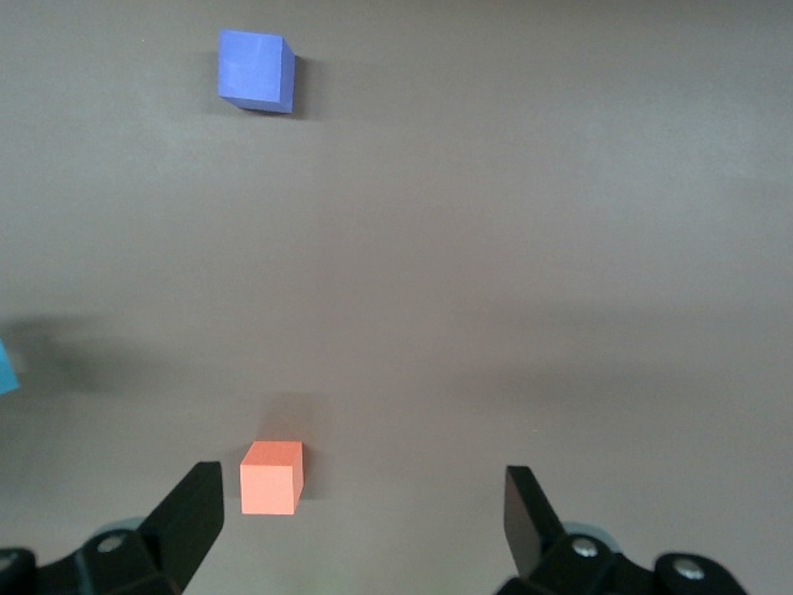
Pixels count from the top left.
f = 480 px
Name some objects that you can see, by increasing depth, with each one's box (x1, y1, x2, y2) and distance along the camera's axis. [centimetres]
- light blue object: [218, 30, 295, 113], 45.2 cm
- orange cube: [240, 441, 304, 514], 54.4 cm
- light blue object: [0, 341, 20, 394], 55.1 cm

